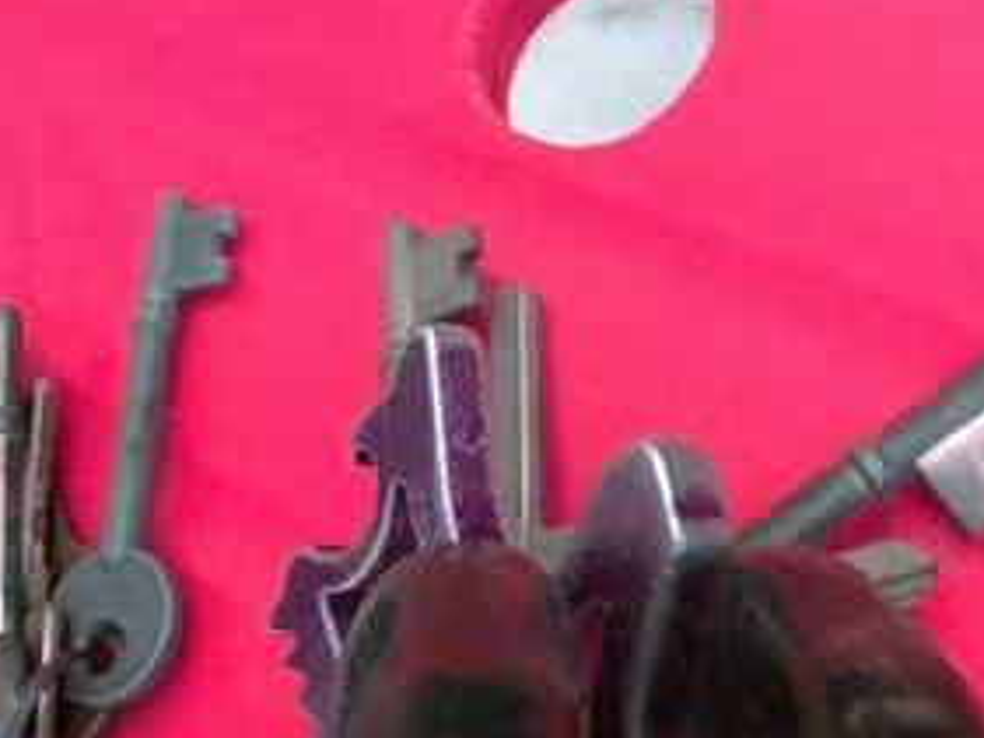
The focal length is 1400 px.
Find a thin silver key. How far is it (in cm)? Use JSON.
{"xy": [117, 596], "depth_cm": 15.9}
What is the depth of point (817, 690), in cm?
7.4
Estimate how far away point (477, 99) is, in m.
0.161
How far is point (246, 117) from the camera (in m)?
0.178
